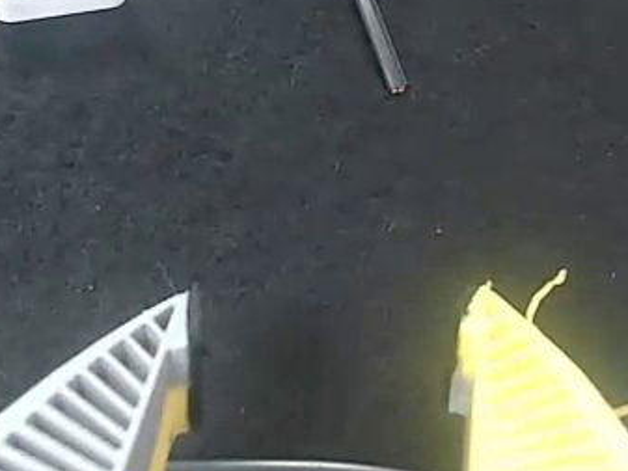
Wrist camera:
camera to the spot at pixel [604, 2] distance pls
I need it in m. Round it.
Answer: 0.23
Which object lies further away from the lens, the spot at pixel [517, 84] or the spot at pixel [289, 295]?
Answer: spot at pixel [517, 84]
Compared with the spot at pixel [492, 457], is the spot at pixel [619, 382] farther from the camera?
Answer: Yes.
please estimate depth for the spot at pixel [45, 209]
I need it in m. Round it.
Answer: 0.17
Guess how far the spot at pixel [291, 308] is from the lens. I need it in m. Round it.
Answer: 0.18
